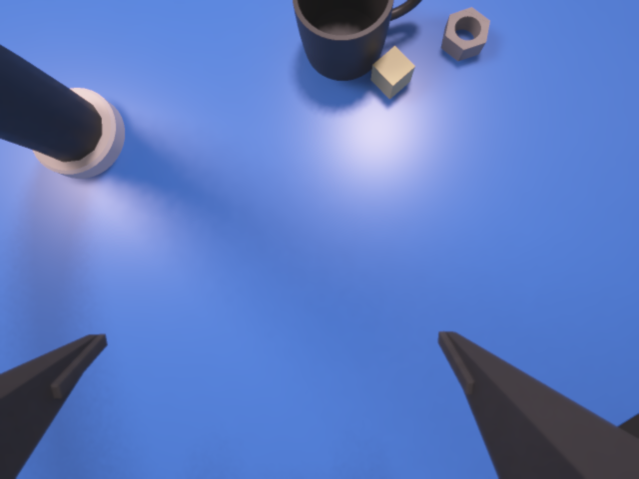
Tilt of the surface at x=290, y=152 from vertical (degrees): 90
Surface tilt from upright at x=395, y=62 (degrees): 90
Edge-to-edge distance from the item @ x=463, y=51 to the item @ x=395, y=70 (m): 0.046
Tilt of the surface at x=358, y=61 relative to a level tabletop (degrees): 87
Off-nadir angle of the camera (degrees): 7
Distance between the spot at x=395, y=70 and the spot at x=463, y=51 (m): 0.071
